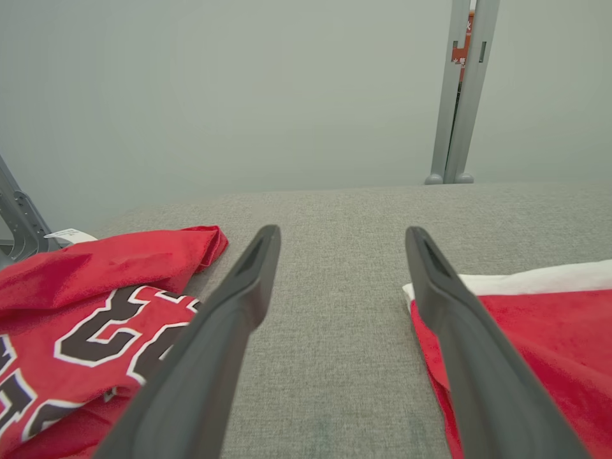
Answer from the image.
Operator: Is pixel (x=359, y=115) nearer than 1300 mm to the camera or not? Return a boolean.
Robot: True
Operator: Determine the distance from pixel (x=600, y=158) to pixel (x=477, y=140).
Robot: 281 mm
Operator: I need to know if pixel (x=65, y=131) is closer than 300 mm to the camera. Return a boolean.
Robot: False
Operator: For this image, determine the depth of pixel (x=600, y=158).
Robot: Looks like 595 mm.
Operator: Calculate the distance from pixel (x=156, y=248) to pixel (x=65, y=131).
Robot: About 619 mm.
